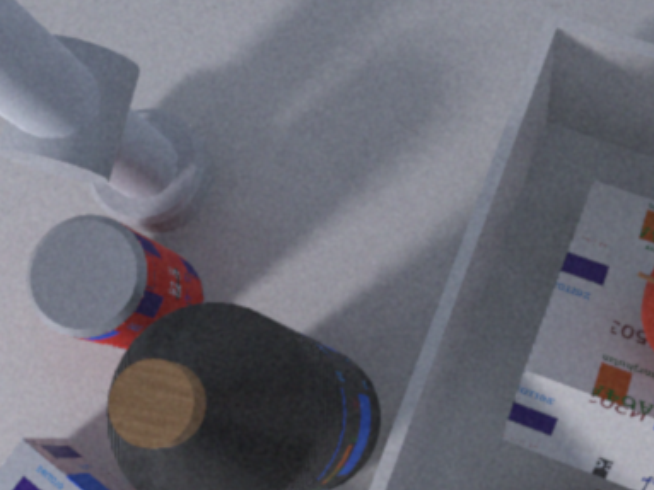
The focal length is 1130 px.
| camera range to the surface at <550, 280> | 684 millimeters |
| range to the bottle at <236, 414> | 425 millimeters |
| the surface at <477, 64> depth from viewpoint | 717 millimeters |
| the surface at <426, 106> distance from viewpoint | 717 millimeters |
| farther one between the surface at <560, 149> and the surface at <567, 270> | the surface at <560, 149> |
